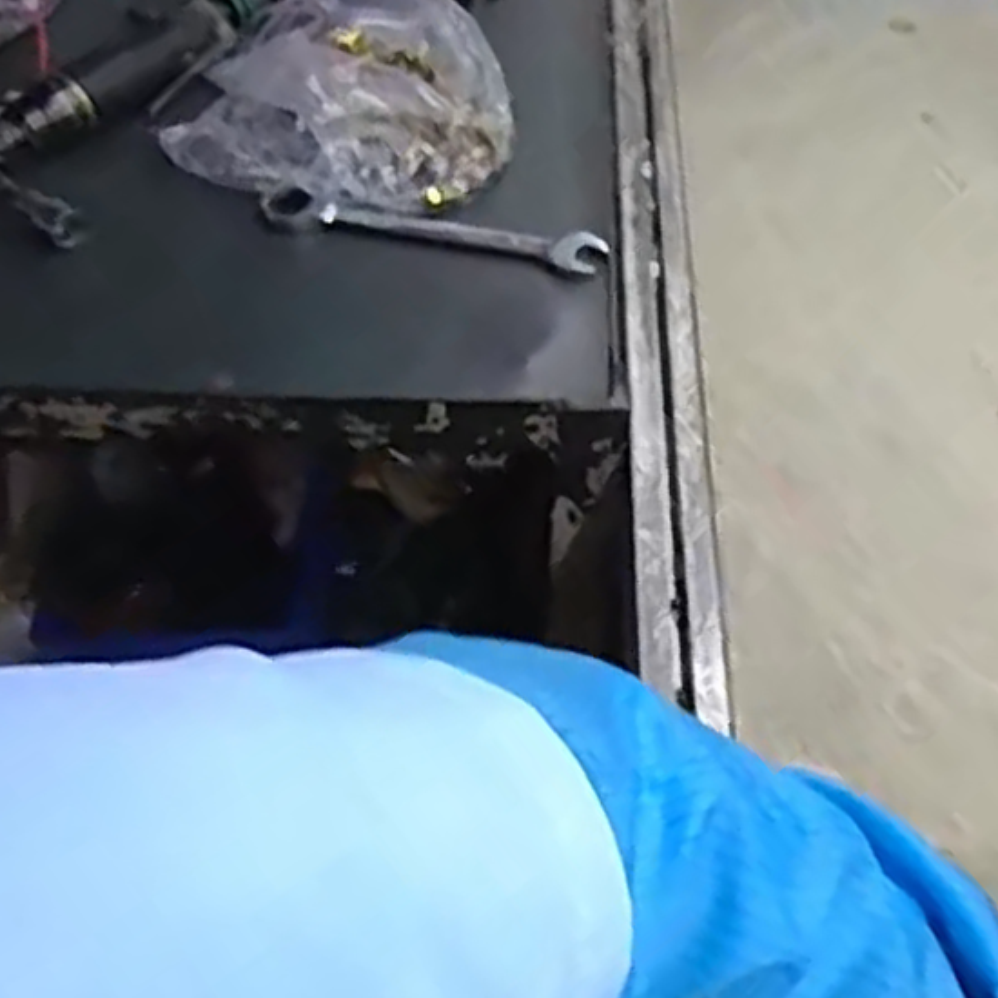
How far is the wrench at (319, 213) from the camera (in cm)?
73.6
